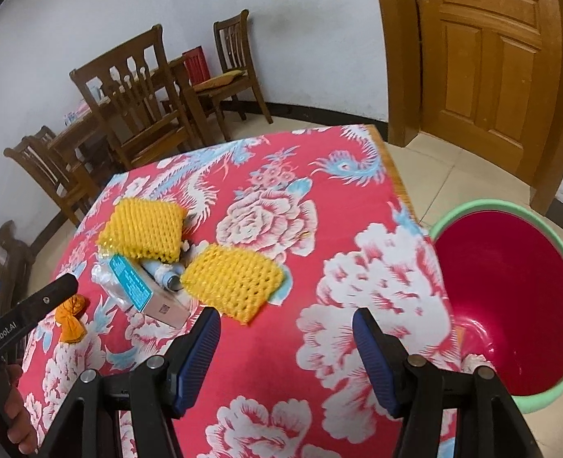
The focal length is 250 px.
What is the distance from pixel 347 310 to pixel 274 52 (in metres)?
1.780

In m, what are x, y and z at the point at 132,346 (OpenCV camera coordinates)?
(-0.147, 0.111, 0.193)

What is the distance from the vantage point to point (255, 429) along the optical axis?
0.131 metres

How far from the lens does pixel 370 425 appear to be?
117 millimetres

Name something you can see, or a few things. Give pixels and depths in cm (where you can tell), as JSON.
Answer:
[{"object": "floral tablecloth", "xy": [275, 385], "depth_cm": 15.1}, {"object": "orange wrapper", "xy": [72, 317]}, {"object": "blue carton", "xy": [136, 285], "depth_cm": 17.8}, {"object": "red basin", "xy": [508, 291]}]

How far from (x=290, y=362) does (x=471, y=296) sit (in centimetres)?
35.8

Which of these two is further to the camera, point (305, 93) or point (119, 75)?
point (305, 93)

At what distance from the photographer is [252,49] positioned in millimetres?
1505

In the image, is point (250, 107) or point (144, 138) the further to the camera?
point (250, 107)

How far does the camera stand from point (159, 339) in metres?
0.194

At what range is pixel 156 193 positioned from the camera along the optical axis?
0.373 metres

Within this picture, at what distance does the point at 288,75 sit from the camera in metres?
1.499

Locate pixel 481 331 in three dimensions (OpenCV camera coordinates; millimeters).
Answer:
(364, 178, 318)

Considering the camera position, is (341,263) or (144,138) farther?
(144,138)

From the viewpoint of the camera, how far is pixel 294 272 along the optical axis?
21.4cm

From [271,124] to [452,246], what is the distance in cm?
175.0

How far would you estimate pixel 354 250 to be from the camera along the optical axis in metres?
0.214

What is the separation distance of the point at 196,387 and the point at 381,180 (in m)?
0.267
